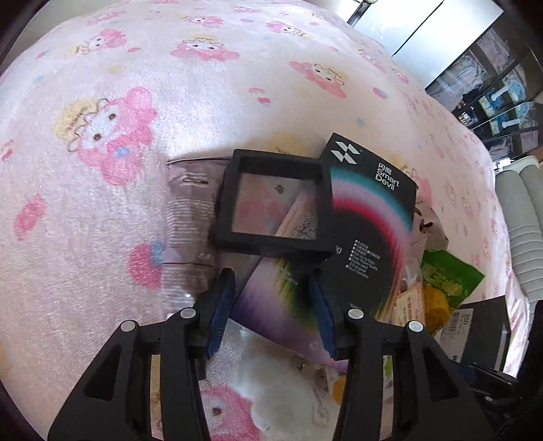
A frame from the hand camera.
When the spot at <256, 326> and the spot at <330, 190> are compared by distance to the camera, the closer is the spot at <256, 326>.
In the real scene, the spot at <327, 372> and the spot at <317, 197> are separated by 128 millimeters, point to point.
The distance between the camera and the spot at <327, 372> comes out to 121 millimeters.
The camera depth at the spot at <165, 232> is 108 millimeters.
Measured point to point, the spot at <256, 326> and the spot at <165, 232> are 74 millimeters apart.
